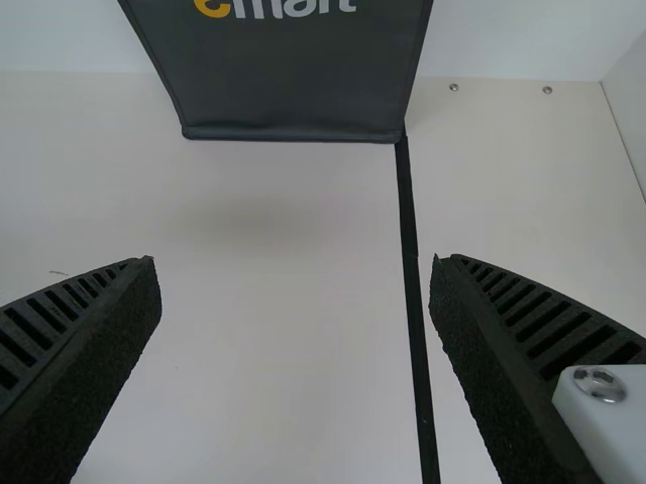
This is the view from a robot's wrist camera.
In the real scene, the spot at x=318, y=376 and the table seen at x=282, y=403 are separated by 1.8 in, point to point.
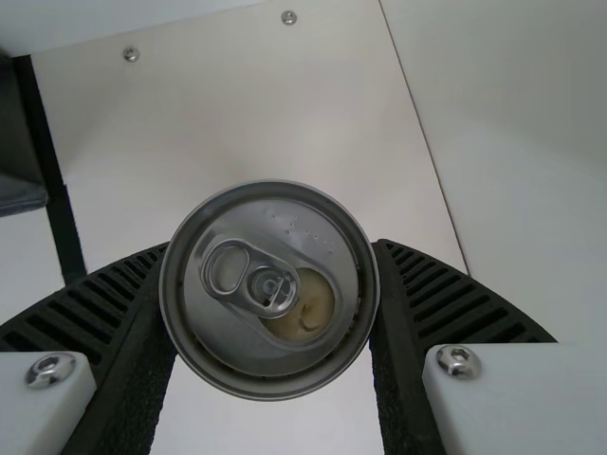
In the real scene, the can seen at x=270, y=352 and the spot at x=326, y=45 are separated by 11.9 in, point to point.
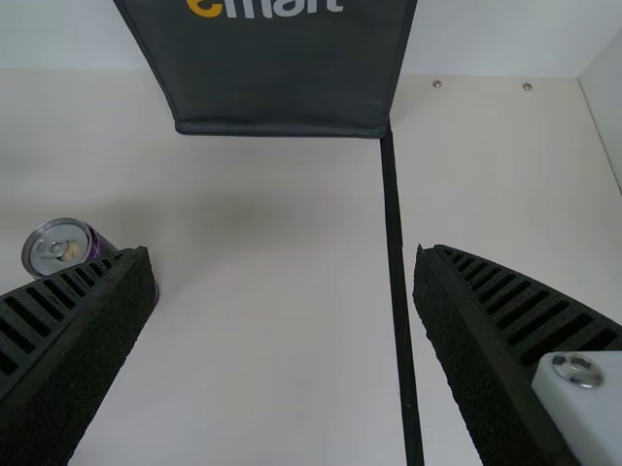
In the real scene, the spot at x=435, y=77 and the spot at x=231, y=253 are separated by 16.4 in, point to point.
